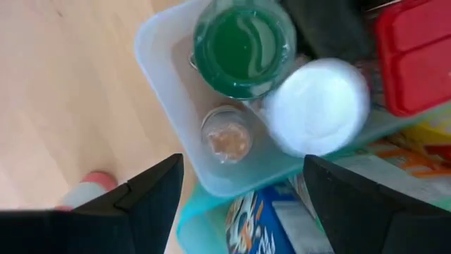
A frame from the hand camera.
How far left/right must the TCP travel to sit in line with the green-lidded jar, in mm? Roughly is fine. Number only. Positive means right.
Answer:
-2
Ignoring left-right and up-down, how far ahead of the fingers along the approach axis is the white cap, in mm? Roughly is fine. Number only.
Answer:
5
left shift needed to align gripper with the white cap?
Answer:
No.
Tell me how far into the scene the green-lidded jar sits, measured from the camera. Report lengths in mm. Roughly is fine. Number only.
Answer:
95
